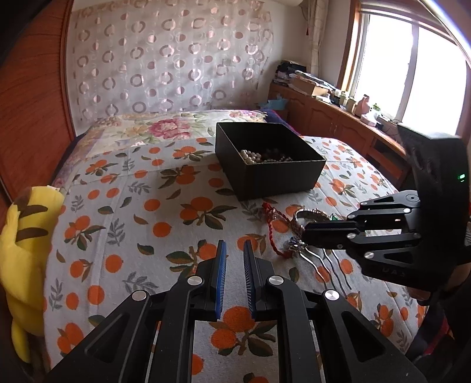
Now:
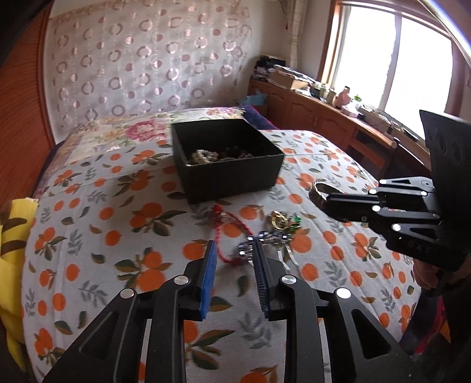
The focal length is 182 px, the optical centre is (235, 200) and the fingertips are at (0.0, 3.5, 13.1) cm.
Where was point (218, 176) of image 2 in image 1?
[268, 175]
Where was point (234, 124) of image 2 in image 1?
[273, 127]
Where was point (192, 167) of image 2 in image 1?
[248, 165]
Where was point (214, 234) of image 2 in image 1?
[267, 229]
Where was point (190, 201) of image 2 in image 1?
[240, 197]
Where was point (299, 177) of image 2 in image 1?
[332, 182]
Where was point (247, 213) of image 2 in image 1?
[291, 211]
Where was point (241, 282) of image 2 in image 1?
[292, 273]
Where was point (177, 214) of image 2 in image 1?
[228, 209]
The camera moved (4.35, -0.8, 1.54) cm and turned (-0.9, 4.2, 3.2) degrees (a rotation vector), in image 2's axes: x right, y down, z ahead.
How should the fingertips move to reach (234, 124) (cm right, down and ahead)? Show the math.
Match in image 1: (273, 127)
Lens distortion: too large to triangulate
Estimated depth ~ 29.4 cm
Right of the camera ~ -0.1 cm
Down from the camera ~ -13.2 cm
Offset = (right, down, depth) - fingertips = (-0.1, -13.2, 29.4) - (0.0, 3.5, 13.1) = (-0.1, -16.7, 16.3) cm
Between the fingers? no
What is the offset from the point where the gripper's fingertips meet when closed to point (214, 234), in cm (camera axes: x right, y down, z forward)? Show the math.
Match in image 1: (267, 229)
Lens distortion: small
With the camera's turn undone = (267, 229) rotated by (0.9, -4.2, -3.2) degrees = (255, 224)
Disparity in x = 255 - 214 = 41 px
Pixels from centre = 255 - 235 = 20 px
Depth = (focal length * move right - pixels from centre * move ahead) / disparity = (182 * 4.35 - 20 * 1.54) / 41 = (791.7 - 30.8) / 41 = 760.9 / 41 = 18.6 cm
Right of the camera = (x - centre x) * depth / focal length = (214 - 235) * 18.6 / 182 = -2.1 cm
Down from the camera = (y - centre y) * depth / focal length = (234 - 200) * 18.6 / 182 = 3.5 cm
Offset = (right, down, depth) - fingertips = (-2.1, 3.5, 18.6) - (0.0, 3.5, 13.1) = (-2.1, 0.0, 5.5) cm
Between the fingers? no
